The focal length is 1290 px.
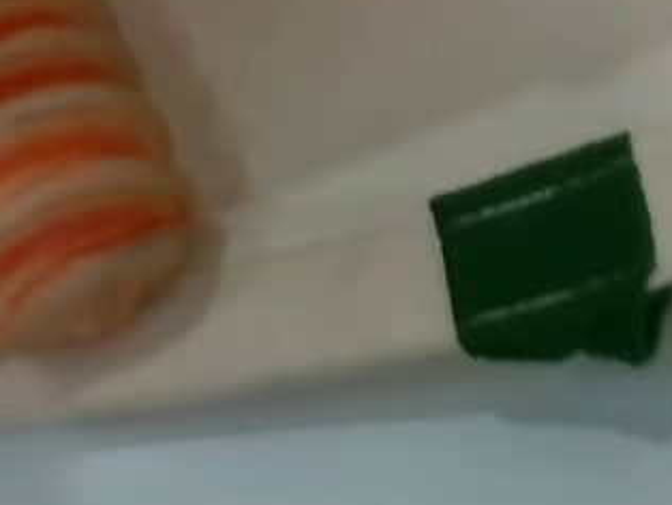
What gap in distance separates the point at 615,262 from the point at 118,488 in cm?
10.6

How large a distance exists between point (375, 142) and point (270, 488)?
0.246 feet

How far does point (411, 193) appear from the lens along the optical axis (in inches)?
10.38

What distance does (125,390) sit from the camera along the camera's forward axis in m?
0.25

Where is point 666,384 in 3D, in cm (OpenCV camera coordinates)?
(6.3, 2.5, 25.5)

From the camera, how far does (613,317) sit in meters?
0.24

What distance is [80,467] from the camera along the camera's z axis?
0.857 ft

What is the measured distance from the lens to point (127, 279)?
0.784ft

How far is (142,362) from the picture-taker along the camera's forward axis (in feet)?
0.83

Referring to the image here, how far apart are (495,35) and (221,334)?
8.7cm

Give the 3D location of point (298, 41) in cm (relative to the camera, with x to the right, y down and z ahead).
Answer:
(-0.8, -4.6, 28.7)

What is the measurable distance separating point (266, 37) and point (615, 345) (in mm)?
104

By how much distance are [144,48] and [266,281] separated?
0.225 ft

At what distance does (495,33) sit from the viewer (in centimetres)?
28.0

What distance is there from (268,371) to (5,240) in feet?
0.19

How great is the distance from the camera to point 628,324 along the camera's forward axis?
23.8 centimetres

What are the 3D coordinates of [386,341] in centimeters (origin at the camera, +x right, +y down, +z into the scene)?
(1.0, 1.7, 24.9)

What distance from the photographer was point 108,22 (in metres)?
0.27
